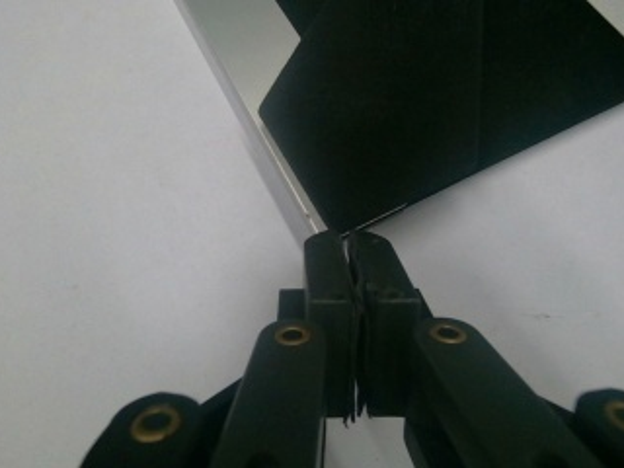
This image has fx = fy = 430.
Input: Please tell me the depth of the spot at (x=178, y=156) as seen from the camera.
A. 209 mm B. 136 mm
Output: B.
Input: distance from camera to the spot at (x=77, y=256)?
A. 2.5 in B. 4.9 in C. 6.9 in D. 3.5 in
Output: B.
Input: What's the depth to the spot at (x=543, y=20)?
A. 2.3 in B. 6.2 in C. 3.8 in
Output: B.
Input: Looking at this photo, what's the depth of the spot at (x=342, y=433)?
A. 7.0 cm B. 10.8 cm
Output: B.
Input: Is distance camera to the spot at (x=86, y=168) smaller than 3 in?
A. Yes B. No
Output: B.
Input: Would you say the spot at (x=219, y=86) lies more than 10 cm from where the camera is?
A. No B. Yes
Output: B.
